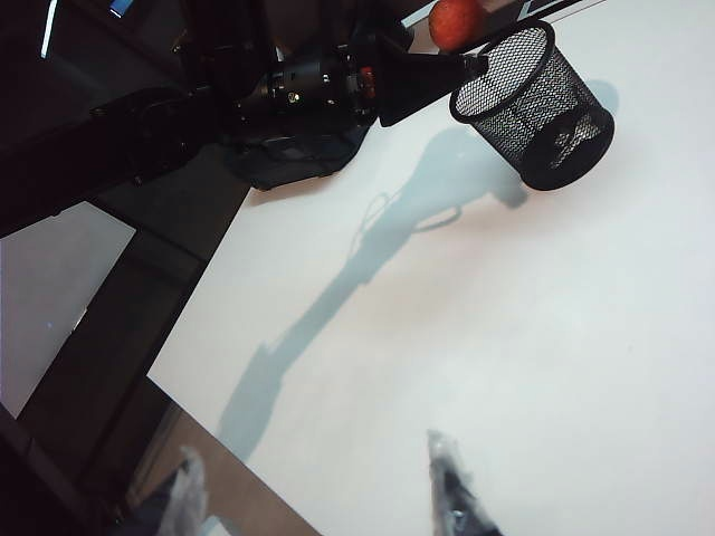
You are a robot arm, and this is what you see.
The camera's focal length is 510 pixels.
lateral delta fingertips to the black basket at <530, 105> Close to 12.1 cm to the right.
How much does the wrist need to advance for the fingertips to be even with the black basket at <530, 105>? Still 31.2 cm.
